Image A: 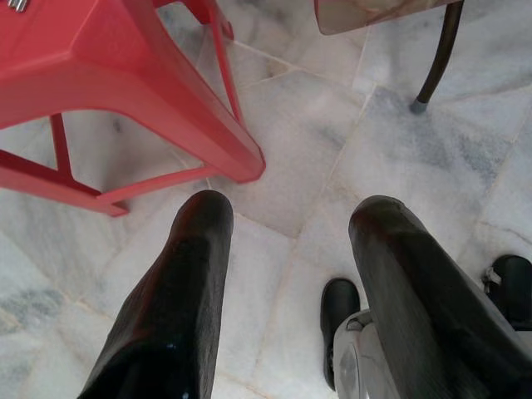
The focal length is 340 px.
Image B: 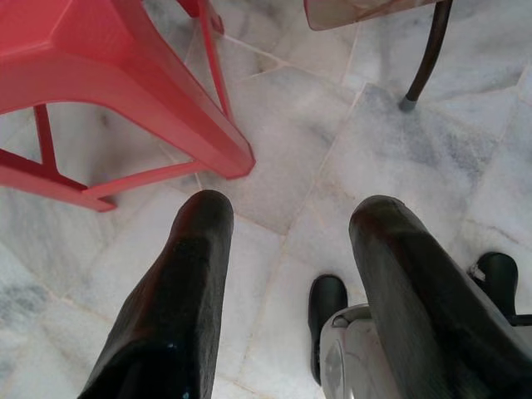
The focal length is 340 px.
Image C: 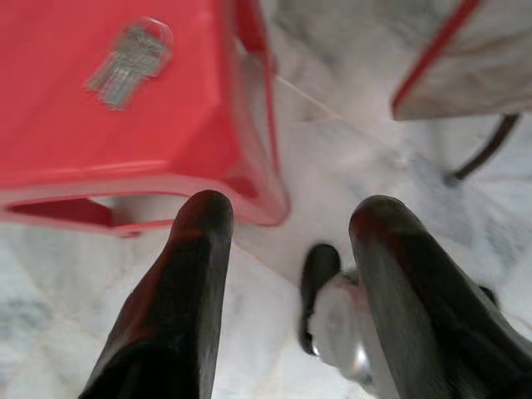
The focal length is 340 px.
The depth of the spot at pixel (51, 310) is 655 millimeters.
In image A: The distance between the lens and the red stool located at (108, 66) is 251 millimeters.
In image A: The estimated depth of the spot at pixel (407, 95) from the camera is 644 millimeters.
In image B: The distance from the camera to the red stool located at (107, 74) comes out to 263 millimeters.
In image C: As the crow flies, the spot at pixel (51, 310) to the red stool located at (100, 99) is 620 millimeters.
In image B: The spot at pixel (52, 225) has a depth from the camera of 691 millimeters.
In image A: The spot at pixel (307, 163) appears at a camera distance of 656 millimeters.
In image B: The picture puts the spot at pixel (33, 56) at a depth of 227 millimeters.
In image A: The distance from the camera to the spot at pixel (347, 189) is 643 millimeters.
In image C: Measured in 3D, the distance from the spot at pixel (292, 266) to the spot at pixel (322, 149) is 230 millimeters.
